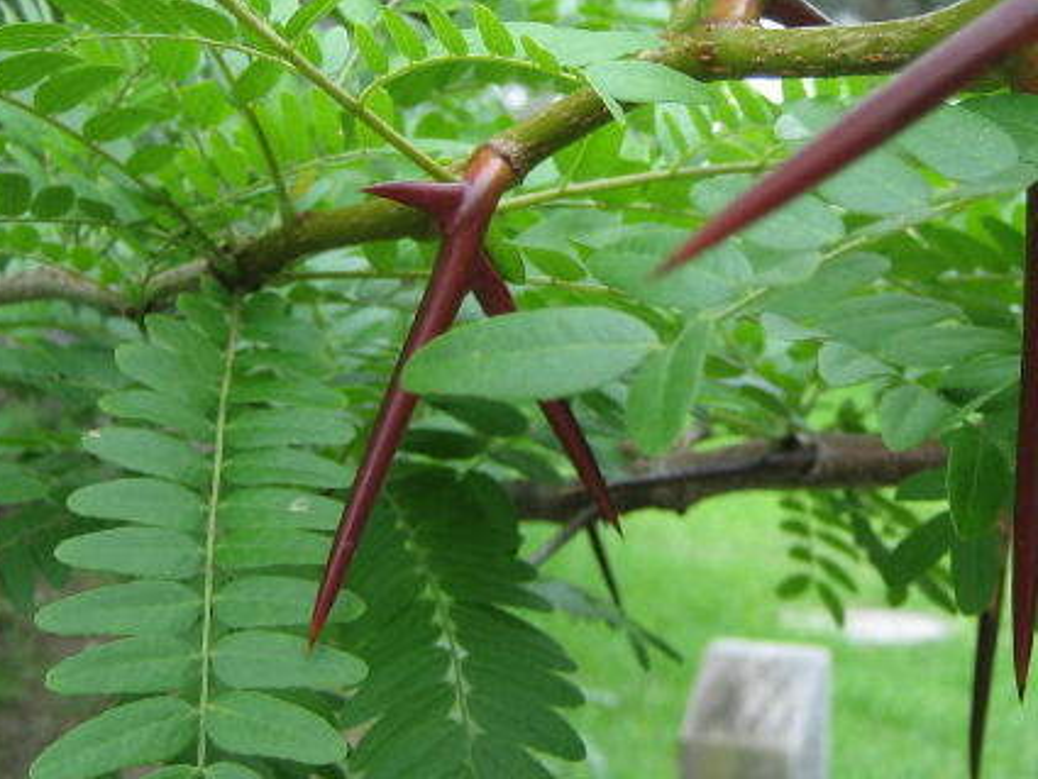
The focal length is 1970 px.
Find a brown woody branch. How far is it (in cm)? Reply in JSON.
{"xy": [741, 474], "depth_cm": 41.9}
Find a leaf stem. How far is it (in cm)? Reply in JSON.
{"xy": [211, 543], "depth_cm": 29.5}
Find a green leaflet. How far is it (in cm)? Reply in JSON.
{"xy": [531, 355], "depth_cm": 23.1}
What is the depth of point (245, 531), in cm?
29.6
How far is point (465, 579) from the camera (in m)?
0.34
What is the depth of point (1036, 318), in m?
0.24
